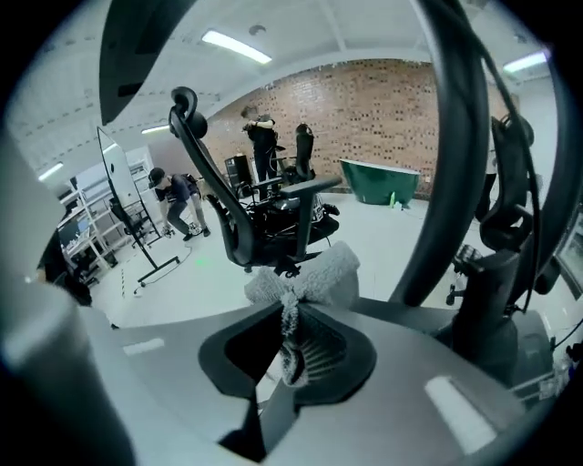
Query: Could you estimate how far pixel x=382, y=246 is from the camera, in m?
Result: 1.179 m.
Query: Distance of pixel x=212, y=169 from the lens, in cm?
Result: Approximately 35.7 cm.
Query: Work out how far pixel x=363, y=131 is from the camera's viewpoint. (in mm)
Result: The depth is 1861 mm.
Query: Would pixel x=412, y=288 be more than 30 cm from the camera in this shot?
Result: No.
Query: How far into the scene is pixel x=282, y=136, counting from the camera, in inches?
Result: About 98.5 in.
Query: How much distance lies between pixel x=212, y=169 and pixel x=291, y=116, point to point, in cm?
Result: ~280.1 cm
